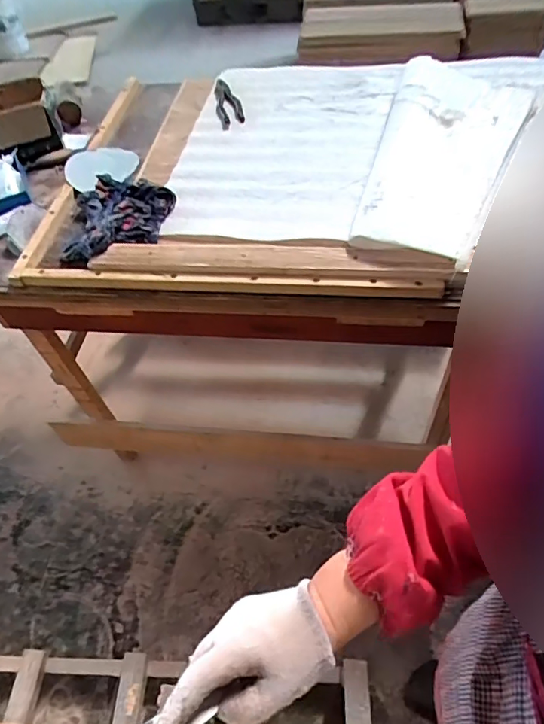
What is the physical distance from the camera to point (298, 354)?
1.577m

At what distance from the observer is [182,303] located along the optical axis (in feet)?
2.686

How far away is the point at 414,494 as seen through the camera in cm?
39.2

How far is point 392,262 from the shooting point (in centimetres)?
73.4

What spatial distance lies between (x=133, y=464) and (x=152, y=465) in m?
0.056

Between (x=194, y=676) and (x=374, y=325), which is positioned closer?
(x=194, y=676)

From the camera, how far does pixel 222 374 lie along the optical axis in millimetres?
1622

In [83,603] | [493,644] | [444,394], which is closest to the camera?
[493,644]

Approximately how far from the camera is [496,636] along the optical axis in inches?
16.09

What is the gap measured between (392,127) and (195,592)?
1.152 meters

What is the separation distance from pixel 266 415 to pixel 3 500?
81.0 cm

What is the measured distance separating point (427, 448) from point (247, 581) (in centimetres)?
57.3

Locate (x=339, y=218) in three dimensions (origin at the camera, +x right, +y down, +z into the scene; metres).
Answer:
(0.119, -0.253, 0.872)

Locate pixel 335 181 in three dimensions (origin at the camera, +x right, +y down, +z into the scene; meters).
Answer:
(0.115, -0.326, 0.894)

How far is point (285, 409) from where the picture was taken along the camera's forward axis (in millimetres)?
1559

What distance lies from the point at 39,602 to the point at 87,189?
1031 mm

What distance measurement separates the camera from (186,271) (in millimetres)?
791

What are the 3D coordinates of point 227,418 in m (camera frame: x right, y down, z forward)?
(-0.139, 0.178, 1.565)

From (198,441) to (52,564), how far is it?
532 mm

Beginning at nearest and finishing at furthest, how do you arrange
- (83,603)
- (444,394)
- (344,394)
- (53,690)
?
1. (444,394)
2. (53,690)
3. (83,603)
4. (344,394)

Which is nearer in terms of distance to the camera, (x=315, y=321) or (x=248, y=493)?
(x=315, y=321)

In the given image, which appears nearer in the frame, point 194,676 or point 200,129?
point 194,676

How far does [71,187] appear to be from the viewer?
946 mm
